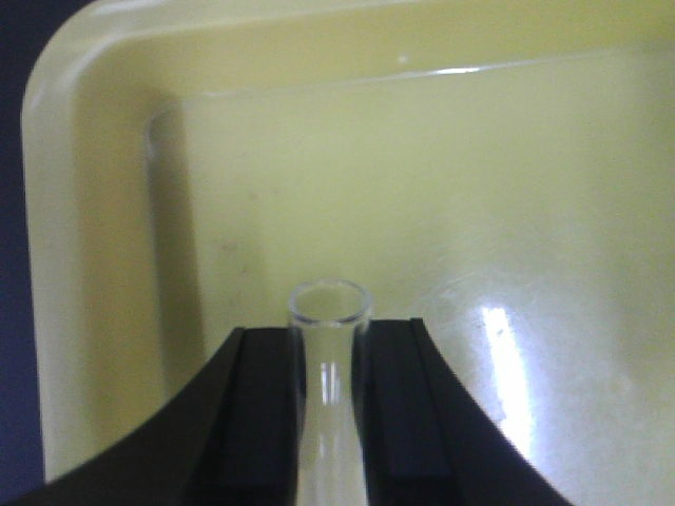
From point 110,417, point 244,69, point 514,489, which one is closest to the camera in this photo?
point 514,489

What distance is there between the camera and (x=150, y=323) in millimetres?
166

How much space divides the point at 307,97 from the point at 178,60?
4.4 centimetres

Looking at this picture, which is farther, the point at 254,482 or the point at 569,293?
the point at 569,293

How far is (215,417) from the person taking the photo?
0.08 metres

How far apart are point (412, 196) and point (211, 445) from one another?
0.13 metres

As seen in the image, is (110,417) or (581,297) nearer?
(110,417)

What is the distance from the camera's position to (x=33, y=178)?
147 mm

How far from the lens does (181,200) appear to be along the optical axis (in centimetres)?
17.9

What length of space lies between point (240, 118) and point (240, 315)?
0.223ft

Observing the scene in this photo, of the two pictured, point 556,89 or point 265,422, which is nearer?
point 265,422

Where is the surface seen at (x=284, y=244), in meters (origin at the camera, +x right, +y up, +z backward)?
(-0.015, -0.005, -0.179)

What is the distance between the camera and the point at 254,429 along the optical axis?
8.0 centimetres

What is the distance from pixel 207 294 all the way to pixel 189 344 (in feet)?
0.06

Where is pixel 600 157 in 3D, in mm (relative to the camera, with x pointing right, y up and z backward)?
(95, 25, -182)

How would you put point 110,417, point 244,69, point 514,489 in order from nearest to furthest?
1. point 514,489
2. point 110,417
3. point 244,69

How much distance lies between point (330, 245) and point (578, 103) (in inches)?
3.91

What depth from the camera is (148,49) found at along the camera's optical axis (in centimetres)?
15.8

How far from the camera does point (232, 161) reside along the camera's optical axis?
0.18m

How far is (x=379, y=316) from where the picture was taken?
17.6cm

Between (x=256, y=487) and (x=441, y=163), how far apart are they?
135 millimetres

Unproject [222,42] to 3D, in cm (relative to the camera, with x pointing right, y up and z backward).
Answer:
(-3.2, 5.7, -15.9)

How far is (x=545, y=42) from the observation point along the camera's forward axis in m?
0.17
